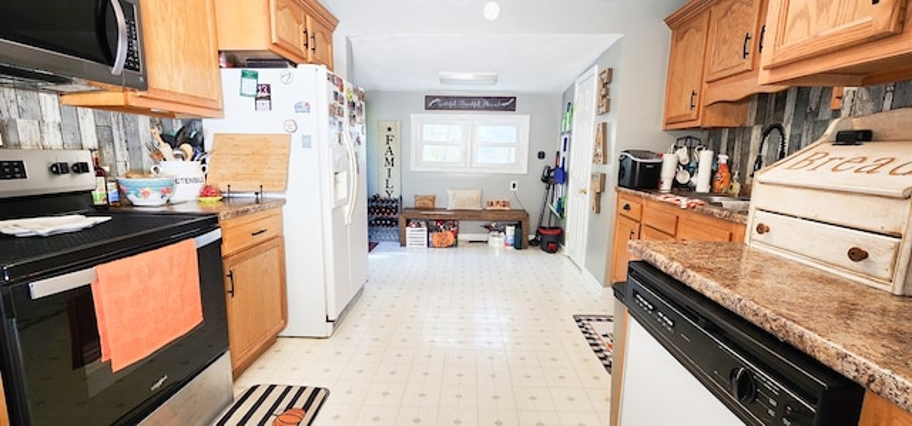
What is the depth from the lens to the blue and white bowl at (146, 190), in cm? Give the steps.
Opposite edges: (118, 185), (174, 185)
Real size across the view ≈ 26.8 cm
Size in pixels = 174 - 118 = 56 px
Focal length ≈ 370 px
Depth = focal length × real size / size in pixels = 370 × 26.8 / 56 = 177.1 cm
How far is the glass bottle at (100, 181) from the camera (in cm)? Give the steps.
Opposite edges: (96, 150), (101, 206)
Real size across the view ≈ 26.1 cm
Size in pixels = √((101 - 96)² + (206 - 150)²) = 56 px
Depth = focal length × real size / size in pixels = 370 × 26.1 / 56 = 172.4 cm
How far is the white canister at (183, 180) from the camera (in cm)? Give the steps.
Opposite edges: (151, 168), (203, 168)
Real size across the view ≈ 27.5 cm
Size in pixels = 203 - 151 = 52 px
Depth = focal length × real size / size in pixels = 370 × 27.5 / 52 = 195.7 cm
